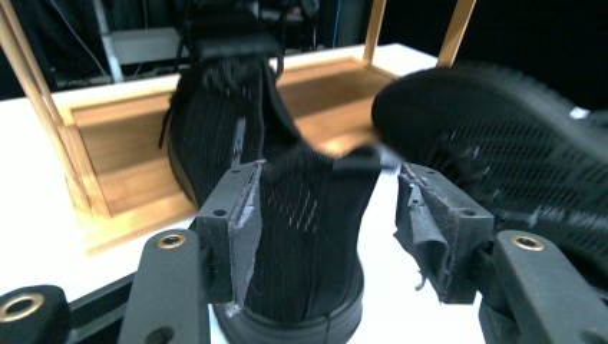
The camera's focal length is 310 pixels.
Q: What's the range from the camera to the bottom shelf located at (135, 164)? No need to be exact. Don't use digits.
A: two hundred seventy-three millimetres
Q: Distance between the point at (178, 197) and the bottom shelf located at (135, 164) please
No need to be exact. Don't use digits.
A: sixty-seven millimetres
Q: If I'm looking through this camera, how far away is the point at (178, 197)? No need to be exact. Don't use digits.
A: two hundred forty millimetres
